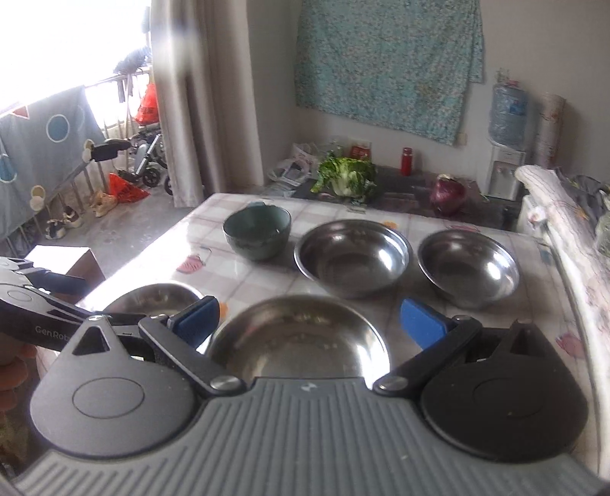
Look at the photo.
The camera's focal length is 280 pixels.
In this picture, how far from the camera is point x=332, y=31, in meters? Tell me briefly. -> Around 1.69 meters.
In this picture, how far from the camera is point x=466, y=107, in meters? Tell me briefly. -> Around 1.64 meters.
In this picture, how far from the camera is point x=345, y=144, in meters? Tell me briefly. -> Around 2.15 meters.
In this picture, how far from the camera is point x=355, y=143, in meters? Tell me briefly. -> Around 2.11 meters.
